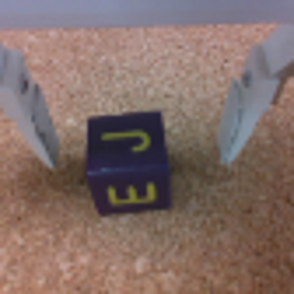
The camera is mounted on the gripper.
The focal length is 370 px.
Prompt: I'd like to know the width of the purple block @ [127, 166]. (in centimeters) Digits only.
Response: 3.2

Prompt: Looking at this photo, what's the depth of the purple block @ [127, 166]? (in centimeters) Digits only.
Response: 15.2

